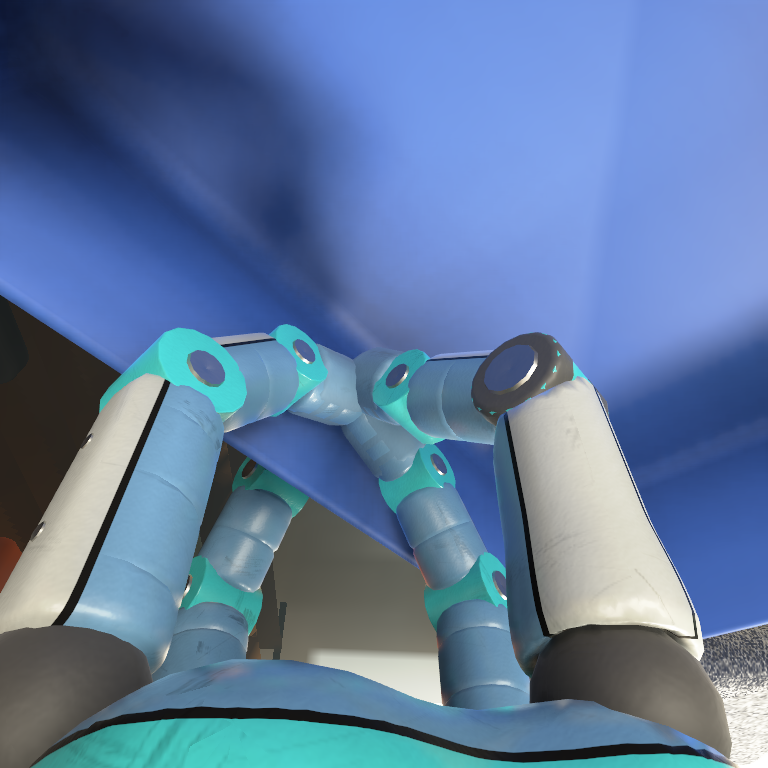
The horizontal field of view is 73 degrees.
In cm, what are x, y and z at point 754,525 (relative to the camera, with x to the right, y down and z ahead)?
(10.1, 3.8, 14.2)

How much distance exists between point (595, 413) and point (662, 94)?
73mm

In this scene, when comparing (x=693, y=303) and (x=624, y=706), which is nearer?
(x=624, y=706)

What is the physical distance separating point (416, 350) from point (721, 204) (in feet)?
0.25

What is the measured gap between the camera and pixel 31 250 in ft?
0.26

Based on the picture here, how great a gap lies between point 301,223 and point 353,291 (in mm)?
21

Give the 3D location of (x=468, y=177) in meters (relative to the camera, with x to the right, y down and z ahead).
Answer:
(0.018, -0.044, 0.112)

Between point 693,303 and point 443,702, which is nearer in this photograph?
point 443,702

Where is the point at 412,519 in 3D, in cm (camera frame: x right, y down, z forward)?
(0.6, 2.9, 11.3)

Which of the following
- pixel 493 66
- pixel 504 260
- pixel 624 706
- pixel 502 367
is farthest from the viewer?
pixel 504 260

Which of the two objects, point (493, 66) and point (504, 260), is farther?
point (504, 260)

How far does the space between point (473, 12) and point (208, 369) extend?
0.08 meters

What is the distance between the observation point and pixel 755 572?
0.14 meters

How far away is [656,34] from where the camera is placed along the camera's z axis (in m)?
0.09

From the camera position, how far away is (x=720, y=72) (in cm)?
9.7

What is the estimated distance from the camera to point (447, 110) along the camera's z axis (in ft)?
0.34

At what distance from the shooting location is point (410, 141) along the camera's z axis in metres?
0.11

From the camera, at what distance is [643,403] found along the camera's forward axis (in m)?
0.15

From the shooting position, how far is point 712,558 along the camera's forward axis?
144mm

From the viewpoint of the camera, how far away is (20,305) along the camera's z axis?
0.249ft

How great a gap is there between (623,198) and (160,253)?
0.319ft

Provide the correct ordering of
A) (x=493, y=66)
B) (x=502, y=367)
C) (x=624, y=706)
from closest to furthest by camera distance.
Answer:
(x=624, y=706), (x=502, y=367), (x=493, y=66)
